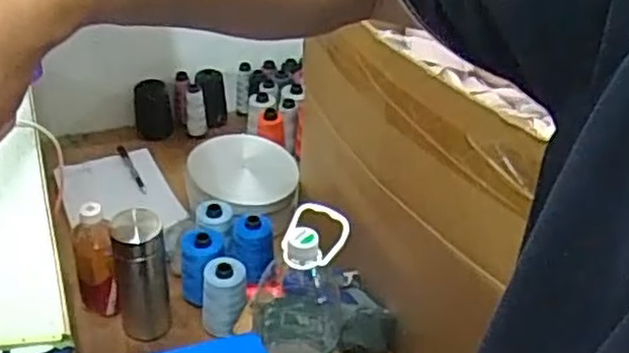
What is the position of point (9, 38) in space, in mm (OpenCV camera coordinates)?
(-107, -49, 250)

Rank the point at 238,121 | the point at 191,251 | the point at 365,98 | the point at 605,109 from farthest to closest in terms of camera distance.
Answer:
the point at 238,121
the point at 191,251
the point at 365,98
the point at 605,109

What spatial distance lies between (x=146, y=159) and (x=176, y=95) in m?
0.141

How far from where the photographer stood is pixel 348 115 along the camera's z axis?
2.989ft

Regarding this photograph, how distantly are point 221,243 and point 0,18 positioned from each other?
2.733 ft

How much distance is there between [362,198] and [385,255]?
0.274ft

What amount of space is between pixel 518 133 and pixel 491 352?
367 mm

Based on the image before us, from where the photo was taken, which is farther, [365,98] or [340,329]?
[340,329]

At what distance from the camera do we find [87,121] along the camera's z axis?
4.895 ft

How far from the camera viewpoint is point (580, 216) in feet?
0.973

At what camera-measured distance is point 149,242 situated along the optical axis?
0.946 meters

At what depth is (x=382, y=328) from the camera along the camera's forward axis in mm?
972

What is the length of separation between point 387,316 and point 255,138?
0.470m

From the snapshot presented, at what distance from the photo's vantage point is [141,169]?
137.8 cm

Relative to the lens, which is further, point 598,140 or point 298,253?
point 298,253

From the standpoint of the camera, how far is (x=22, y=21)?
25.0 cm

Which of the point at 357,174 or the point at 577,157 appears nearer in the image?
the point at 577,157

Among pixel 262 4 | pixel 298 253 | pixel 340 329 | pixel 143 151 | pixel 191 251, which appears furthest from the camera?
pixel 143 151

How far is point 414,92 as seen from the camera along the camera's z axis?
0.769 meters

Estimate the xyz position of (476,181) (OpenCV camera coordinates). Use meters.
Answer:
(0.167, 0.005, 0.740)

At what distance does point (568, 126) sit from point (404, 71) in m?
0.437

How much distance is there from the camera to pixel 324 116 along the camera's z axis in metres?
0.973

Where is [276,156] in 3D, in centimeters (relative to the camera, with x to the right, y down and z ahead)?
(-7.0, -3.6, 128.6)
